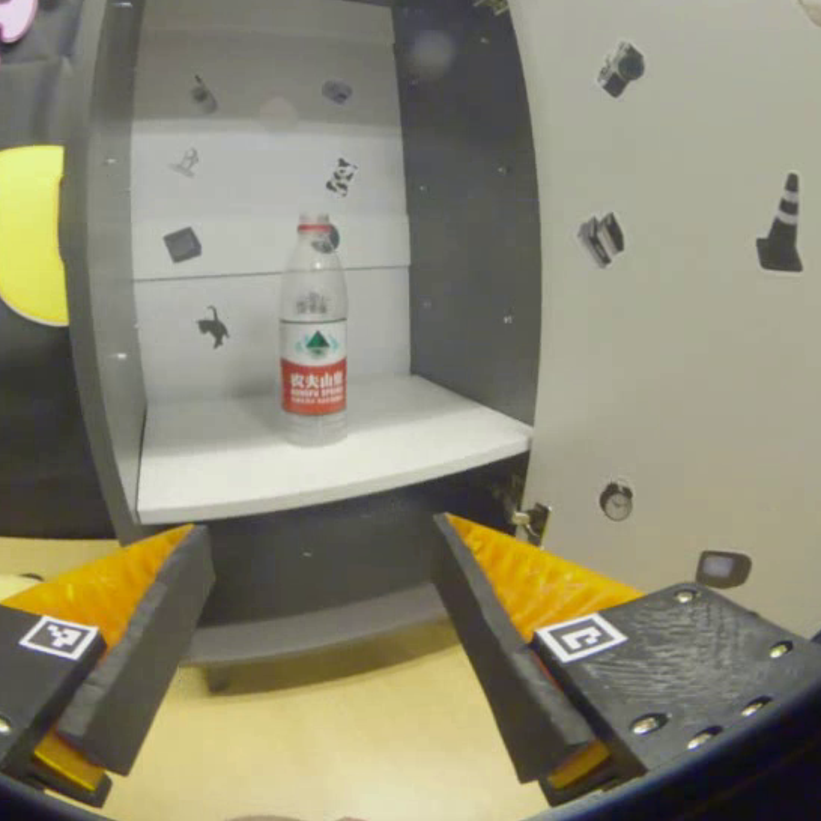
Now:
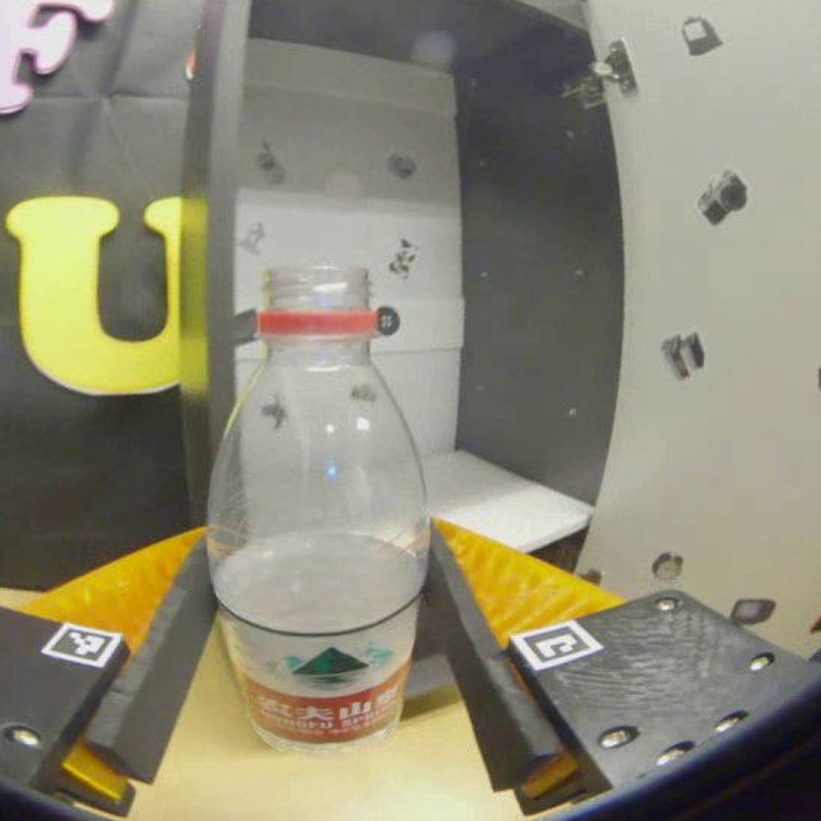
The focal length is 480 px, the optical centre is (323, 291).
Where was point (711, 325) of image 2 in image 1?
[628, 203]
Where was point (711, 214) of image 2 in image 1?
[612, 87]
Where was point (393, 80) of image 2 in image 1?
[327, 15]
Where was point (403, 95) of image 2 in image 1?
[339, 28]
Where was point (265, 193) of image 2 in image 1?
[197, 122]
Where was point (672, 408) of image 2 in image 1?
[598, 304]
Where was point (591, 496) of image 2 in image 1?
[529, 415]
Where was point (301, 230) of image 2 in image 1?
[234, 155]
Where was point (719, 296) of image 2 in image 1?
[632, 170]
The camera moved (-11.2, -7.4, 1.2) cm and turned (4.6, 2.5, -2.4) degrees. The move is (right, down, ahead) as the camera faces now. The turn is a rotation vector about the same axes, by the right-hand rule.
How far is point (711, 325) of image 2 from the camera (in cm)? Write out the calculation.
Match in image 1: (628, 203)
Lens distortion: too large to triangulate
Depth ≈ 32.5 cm
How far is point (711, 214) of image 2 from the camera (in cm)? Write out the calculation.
Match in image 1: (612, 87)
Lens distortion: too large to triangulate
Depth ≈ 32.5 cm
